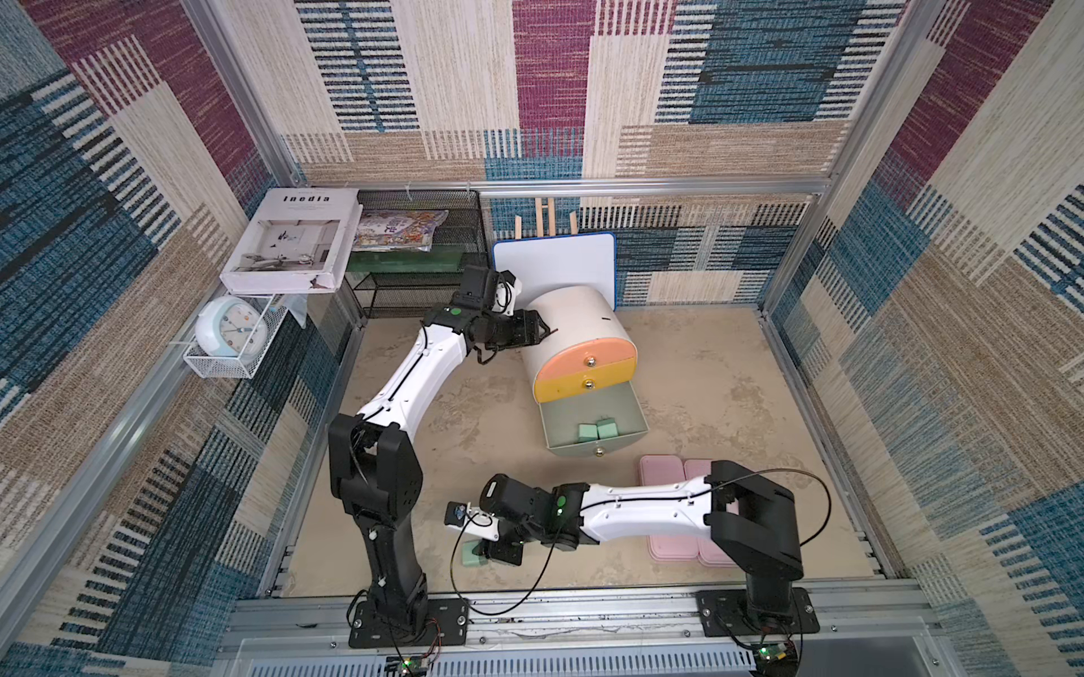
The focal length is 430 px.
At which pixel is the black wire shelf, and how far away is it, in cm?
(414, 251), 83.0 cm
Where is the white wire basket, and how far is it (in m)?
(234, 333), 0.666 m
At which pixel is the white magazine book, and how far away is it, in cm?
(297, 240), 76.4 cm
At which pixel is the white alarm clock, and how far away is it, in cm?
(226, 325), 65.8 cm
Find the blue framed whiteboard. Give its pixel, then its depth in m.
(588, 260), 1.069 m
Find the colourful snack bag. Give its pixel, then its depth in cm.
(403, 229), 85.4 cm
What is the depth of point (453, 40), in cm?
74.5
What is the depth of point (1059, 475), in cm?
56.0
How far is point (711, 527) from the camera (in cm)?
45.4
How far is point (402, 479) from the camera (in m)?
0.498
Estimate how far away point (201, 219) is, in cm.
71.3
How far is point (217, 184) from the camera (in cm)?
74.9
